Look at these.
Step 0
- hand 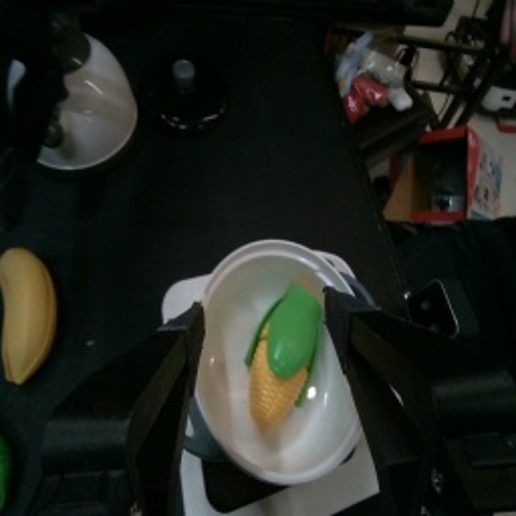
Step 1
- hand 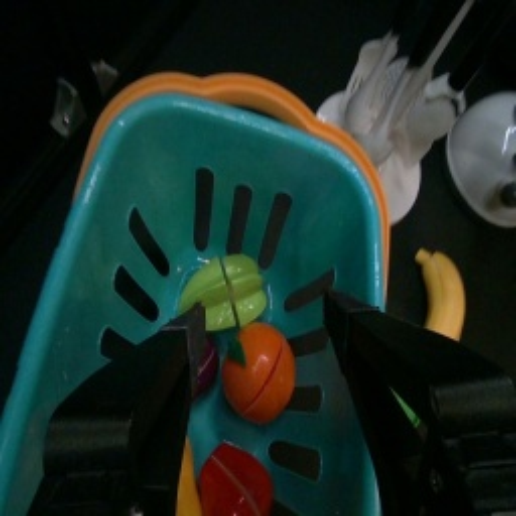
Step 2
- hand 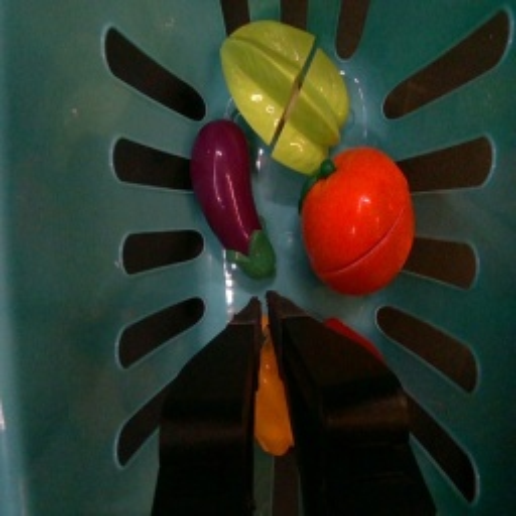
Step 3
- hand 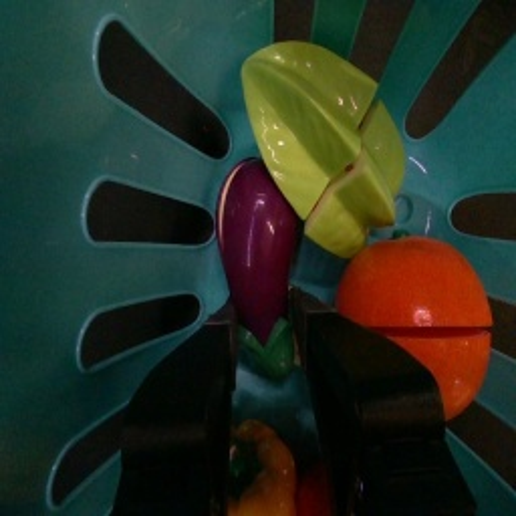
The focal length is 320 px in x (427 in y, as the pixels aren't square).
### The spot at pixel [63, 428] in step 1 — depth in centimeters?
approximately 7.0cm

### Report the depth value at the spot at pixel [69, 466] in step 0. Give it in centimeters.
approximately 6.9cm

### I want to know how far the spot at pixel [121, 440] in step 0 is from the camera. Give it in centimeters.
approximately 6.9cm

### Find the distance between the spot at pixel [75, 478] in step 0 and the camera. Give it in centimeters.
approximately 6.9cm

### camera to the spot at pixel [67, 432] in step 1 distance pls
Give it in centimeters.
approximately 7.0cm

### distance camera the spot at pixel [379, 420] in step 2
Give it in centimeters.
approximately 7.1cm

